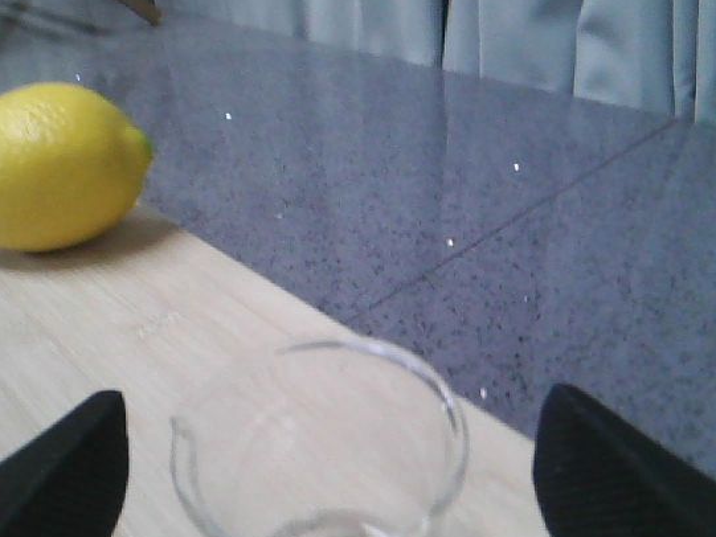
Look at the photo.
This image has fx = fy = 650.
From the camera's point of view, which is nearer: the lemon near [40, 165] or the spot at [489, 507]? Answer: spot at [489, 507]
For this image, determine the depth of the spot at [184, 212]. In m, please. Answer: 0.347
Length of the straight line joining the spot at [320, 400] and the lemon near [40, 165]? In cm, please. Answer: 14.0
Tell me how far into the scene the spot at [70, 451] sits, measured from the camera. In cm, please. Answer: 9.2
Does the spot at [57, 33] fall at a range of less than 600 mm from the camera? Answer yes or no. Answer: No.
